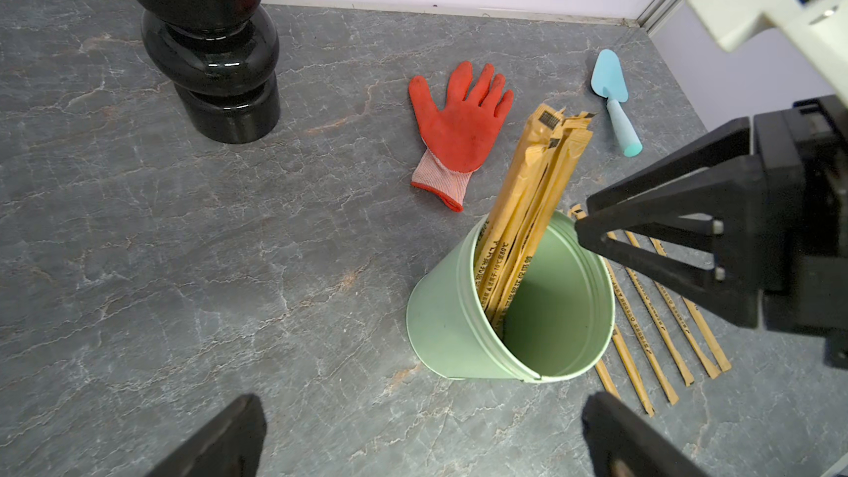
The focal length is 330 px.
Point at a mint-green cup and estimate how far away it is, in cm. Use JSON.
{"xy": [576, 322], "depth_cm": 23.6}
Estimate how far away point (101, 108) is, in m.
0.33
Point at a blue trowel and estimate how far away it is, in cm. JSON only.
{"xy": [609, 87], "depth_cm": 55.4}
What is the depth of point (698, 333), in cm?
42.7
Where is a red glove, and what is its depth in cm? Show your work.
Position in the image: (458, 130)
Edge pixels: (414, 109), (491, 147)
Span in pixels = sqrt((491 - 414)^2 + (147 - 109)^2) = 86 px
Actual span ≈ 10.9 cm
Distance = focal length * actual span / span in pixels = 330 * 10.9 / 86 = 41.8 cm
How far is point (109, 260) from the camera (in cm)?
28.4
